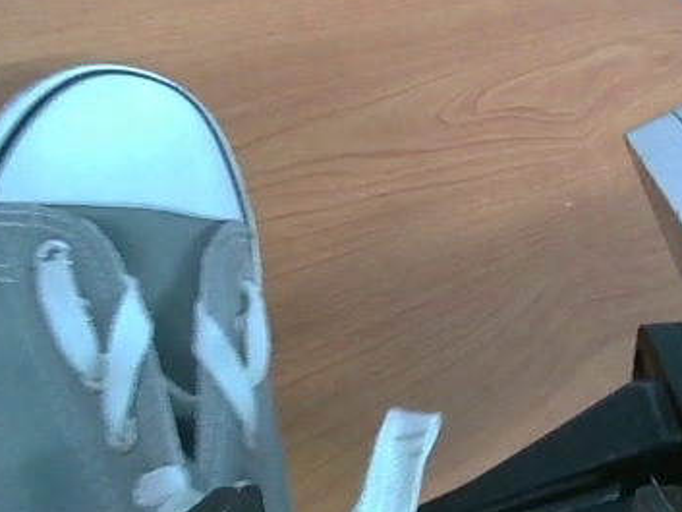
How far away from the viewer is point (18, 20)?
0.909 feet

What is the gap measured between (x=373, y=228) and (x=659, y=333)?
0.534ft

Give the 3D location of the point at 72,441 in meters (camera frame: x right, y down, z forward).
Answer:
(-0.064, 0.045, 0.192)

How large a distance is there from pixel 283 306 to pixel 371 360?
3.9 centimetres

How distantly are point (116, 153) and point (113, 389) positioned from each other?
0.070 meters

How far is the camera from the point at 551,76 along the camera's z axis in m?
0.425

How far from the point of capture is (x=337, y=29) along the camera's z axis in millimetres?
353

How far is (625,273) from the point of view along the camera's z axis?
0.380 meters

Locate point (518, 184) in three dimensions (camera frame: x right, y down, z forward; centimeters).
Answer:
(8.9, -3.6, 36.9)

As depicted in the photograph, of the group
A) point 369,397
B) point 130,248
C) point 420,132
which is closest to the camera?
point 130,248

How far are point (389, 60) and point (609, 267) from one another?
152 millimetres

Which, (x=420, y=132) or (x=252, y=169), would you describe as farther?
(x=420, y=132)

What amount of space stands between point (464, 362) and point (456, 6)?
0.207m

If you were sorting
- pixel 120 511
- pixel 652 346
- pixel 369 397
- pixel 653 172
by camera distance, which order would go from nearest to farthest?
pixel 653 172, pixel 652 346, pixel 120 511, pixel 369 397

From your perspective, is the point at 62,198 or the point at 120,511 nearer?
the point at 120,511

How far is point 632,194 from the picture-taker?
41.5 centimetres

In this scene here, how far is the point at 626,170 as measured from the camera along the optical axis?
16.58 inches

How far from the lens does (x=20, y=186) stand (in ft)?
0.694

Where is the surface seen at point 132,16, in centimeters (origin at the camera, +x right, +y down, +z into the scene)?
(-7.8, -9.1, 30.1)

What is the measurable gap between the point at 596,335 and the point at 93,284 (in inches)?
9.40

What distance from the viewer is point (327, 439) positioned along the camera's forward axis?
263mm

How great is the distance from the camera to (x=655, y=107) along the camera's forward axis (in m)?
0.470

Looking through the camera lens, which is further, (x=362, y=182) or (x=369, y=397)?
(x=362, y=182)
